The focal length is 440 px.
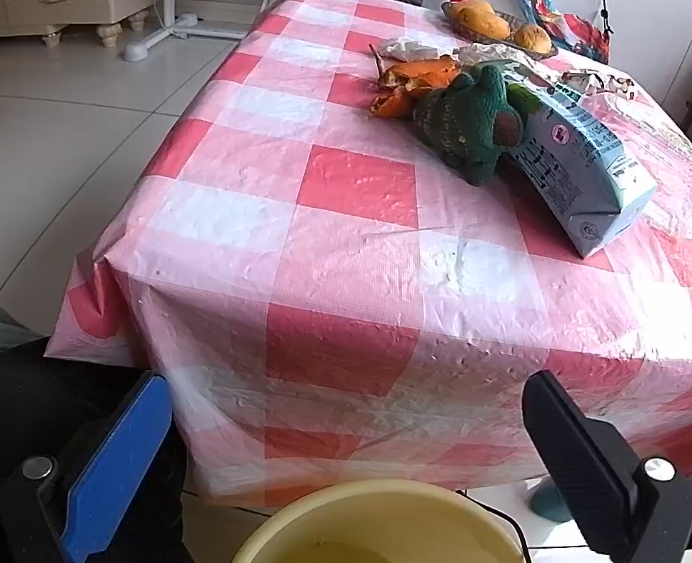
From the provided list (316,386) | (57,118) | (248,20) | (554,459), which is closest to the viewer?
(554,459)

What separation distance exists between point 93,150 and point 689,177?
1050 millimetres

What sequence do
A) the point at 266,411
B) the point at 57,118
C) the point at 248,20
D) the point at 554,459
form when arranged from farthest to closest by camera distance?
the point at 248,20 > the point at 57,118 > the point at 266,411 > the point at 554,459

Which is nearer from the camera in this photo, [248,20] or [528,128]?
[528,128]

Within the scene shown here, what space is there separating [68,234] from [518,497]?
2.802 ft

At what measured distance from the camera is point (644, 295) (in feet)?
0.634

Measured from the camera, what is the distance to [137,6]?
119.6cm

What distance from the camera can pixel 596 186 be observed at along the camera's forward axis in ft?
0.592

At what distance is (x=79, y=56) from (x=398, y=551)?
160.7 centimetres

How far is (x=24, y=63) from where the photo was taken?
1.101 m

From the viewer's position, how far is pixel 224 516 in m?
0.468

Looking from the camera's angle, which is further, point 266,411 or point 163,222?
point 266,411

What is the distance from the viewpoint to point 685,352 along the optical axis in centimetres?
17.2

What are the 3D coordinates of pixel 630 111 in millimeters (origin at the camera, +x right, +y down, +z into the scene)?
(186, -107, 227)

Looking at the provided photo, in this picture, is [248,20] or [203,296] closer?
[203,296]

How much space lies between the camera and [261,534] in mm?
244

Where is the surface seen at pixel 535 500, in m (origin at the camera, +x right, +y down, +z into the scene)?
(0.257, 0.303, 0.510)

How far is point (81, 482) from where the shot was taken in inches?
2.52

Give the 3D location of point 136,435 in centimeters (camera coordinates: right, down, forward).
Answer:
(-5.0, 3.8, 9.3)

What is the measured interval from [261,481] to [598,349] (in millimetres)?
244

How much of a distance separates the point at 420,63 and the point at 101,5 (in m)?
1.391

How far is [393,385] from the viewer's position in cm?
18.6

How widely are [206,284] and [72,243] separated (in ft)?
2.265
